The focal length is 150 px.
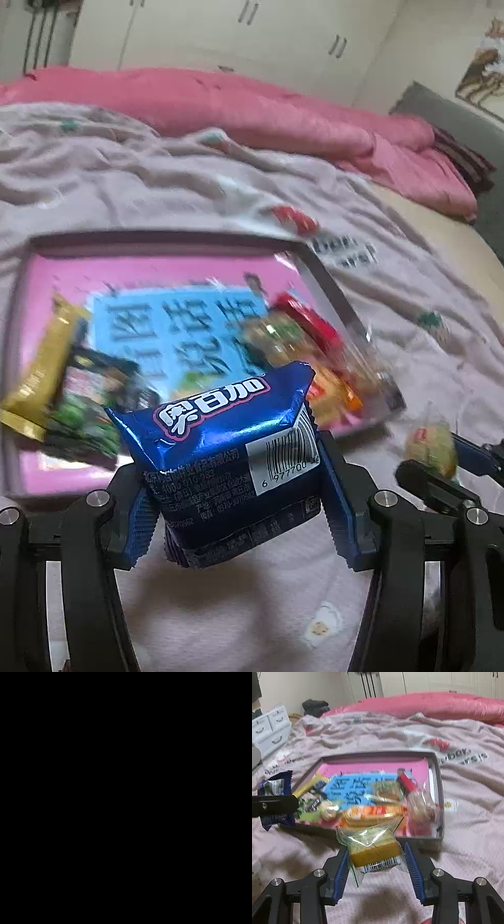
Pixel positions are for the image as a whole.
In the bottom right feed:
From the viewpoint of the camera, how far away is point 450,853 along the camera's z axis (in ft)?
0.54

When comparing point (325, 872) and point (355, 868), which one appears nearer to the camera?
point (325, 872)

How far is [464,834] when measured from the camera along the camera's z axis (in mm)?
177

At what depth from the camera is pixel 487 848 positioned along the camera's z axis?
145mm

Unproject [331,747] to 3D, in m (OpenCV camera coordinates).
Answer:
(-0.165, -0.181, 0.491)

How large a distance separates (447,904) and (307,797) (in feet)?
0.93

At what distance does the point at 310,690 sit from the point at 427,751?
254.5 cm

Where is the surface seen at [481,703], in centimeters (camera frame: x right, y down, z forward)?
(56.1, -52.7, 54.2)

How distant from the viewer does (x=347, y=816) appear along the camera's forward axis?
210 millimetres

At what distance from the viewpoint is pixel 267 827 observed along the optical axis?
14.4 centimetres

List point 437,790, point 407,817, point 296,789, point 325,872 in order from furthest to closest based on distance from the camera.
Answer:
point 296,789
point 437,790
point 407,817
point 325,872

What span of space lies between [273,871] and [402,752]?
36.1 cm

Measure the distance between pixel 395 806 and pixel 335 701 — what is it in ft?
10.19

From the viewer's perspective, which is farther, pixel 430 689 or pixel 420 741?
pixel 430 689

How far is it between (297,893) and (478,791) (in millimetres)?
292

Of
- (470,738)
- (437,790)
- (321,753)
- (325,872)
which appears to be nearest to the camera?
(325,872)

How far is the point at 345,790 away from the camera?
0.30 meters

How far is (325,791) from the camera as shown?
311 mm

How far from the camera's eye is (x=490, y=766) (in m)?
0.24

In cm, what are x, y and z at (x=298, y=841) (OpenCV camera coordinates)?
(-13.6, 7.3, 22.1)

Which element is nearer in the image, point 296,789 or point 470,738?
point 296,789

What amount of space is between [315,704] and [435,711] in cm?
192.7

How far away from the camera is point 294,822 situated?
0.460 ft
